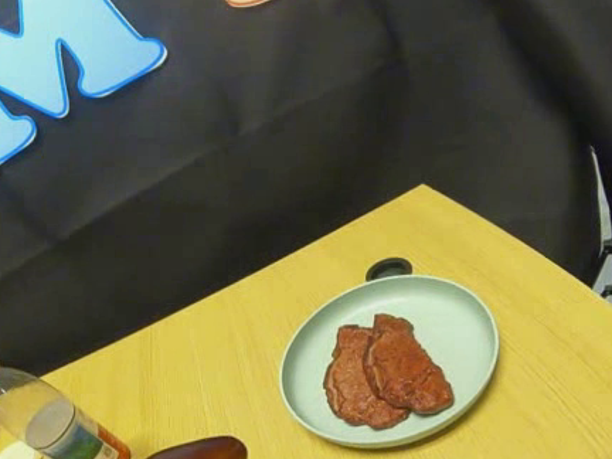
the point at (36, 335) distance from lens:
66 cm
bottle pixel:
(41, 418)
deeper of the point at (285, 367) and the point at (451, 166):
the point at (451, 166)
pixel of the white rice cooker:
not in frame
